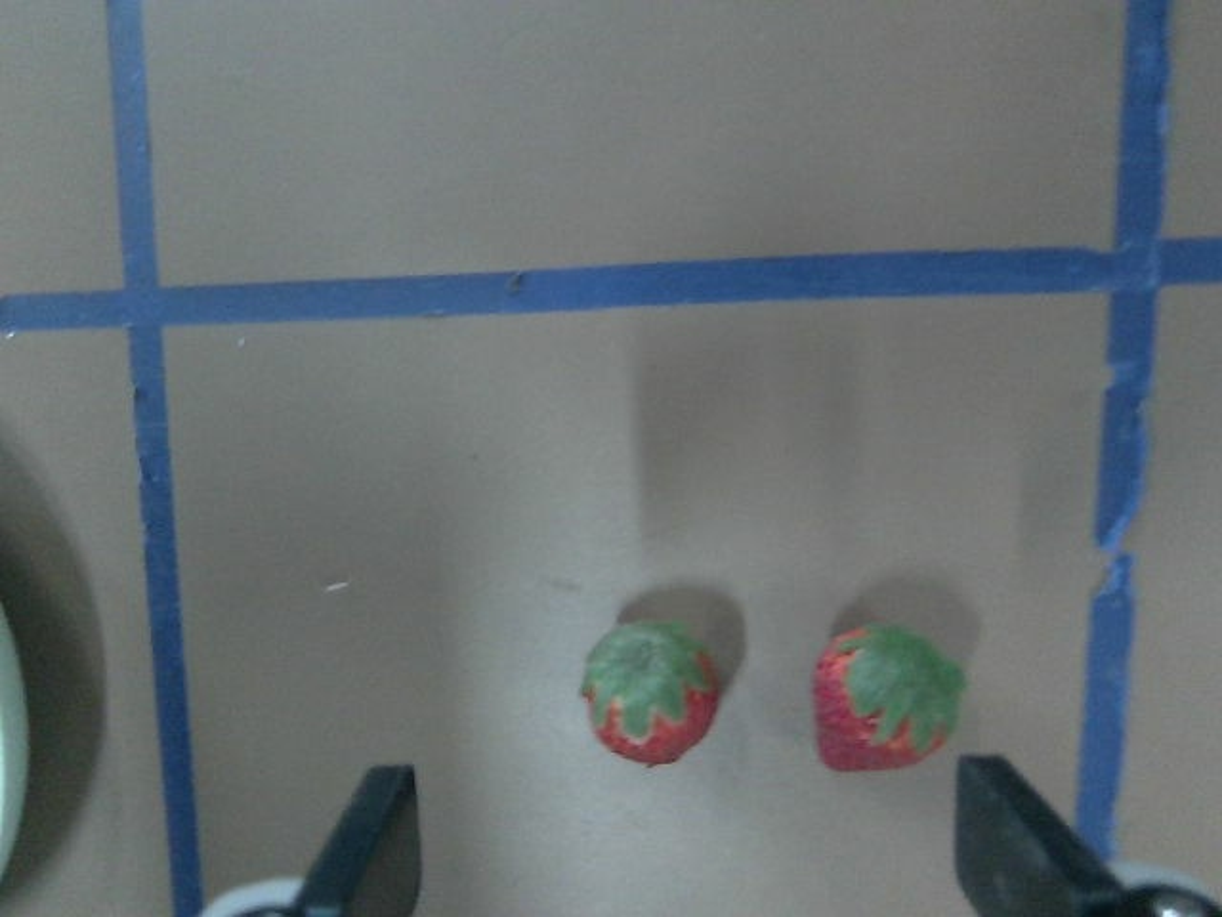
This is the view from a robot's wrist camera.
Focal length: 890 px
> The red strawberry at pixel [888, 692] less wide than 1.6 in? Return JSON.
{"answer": true}
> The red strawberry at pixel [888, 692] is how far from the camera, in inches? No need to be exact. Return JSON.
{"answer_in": 7}
